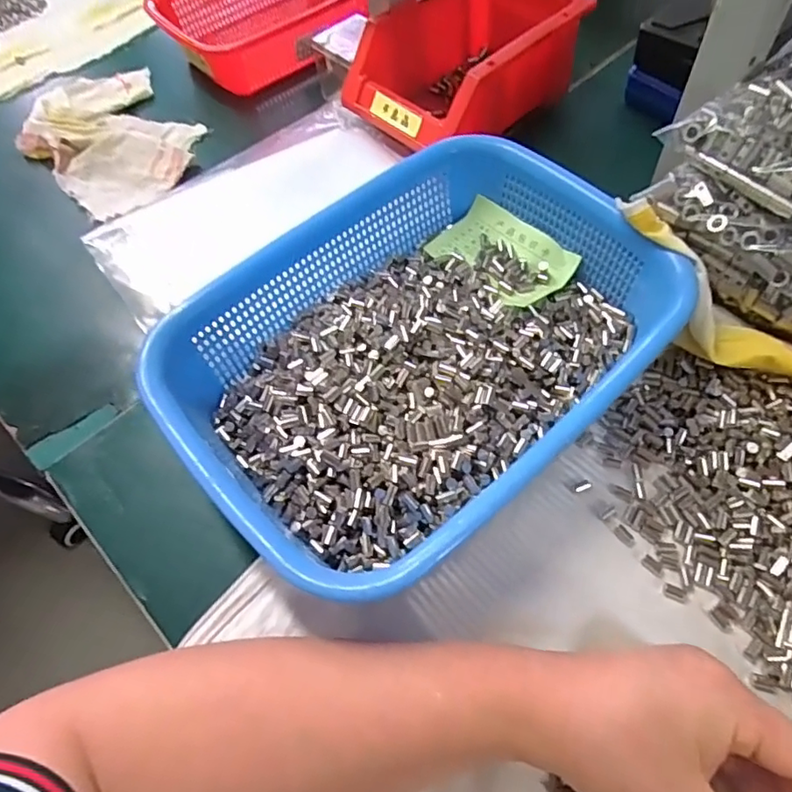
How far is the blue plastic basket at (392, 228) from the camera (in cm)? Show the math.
Edge pixels: (222, 514), (597, 188)
Physical size ≈ 30.3 cm
Size in pixels = √((597 - 222)² + (514 - 188)²) = 497 px
Focal length ≈ 560 px
Depth = focal length × physical size / size in pixels = 560 × 30.3 / 497 = 34.1 cm
